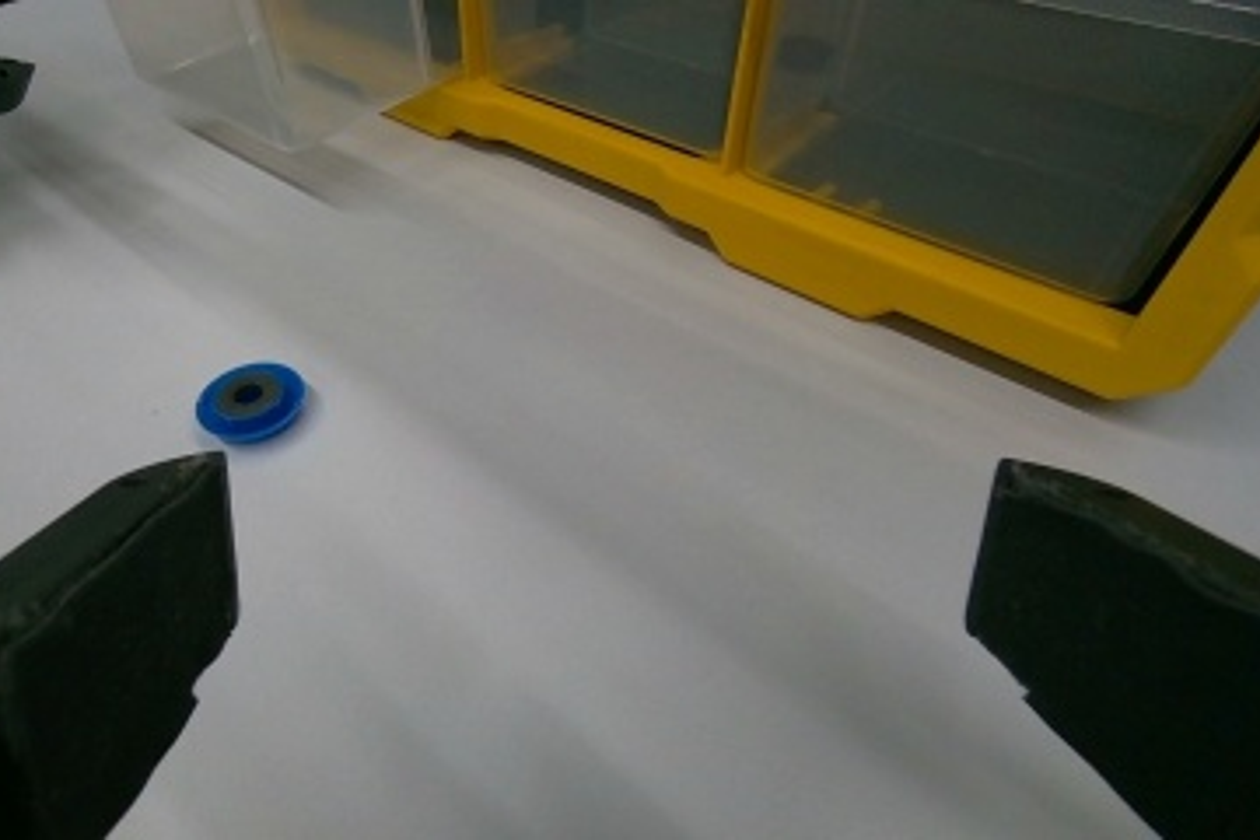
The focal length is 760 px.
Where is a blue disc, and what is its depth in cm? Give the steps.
Position in the image: (250, 407)
Edges: (197, 404), (302, 404)
Span in pixels = 302 − 197 = 105 px
Actual span ≈ 2.9 cm
Depth = focal length × actual span / span in pixels = 760 × 2.9 / 105 = 21.0 cm
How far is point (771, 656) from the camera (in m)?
0.158
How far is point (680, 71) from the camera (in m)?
0.247
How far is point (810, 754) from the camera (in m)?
0.144
